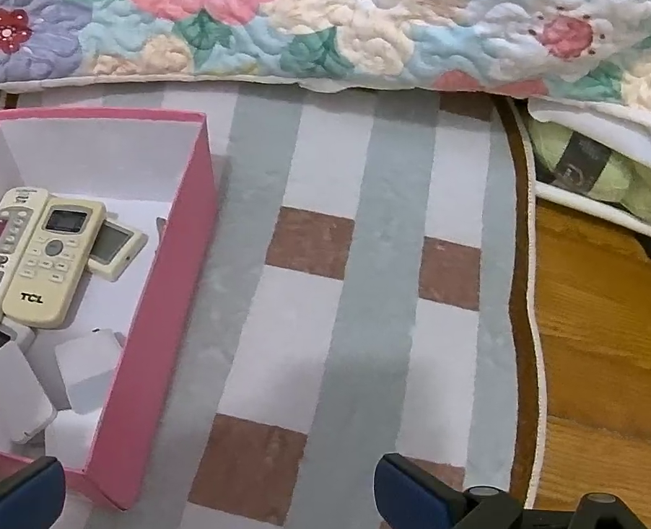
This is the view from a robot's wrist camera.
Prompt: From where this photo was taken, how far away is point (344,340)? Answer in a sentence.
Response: Relative to the camera, point (344,340) sits at a depth of 433 mm.

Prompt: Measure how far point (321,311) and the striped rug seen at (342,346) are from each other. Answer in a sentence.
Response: distance from point (321,311) to the striped rug seen at (342,346) is roughly 35 mm

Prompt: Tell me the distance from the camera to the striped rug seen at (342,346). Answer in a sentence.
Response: From the viewpoint of this photo, the striped rug seen at (342,346) is 430 mm away.

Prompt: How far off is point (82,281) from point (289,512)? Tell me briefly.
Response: The Euclidean distance from point (289,512) to point (82,281) measures 261 mm.

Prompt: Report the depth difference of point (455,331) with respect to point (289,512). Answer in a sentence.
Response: Behind point (289,512), at a greater camera distance, sits point (455,331), by 102 mm.

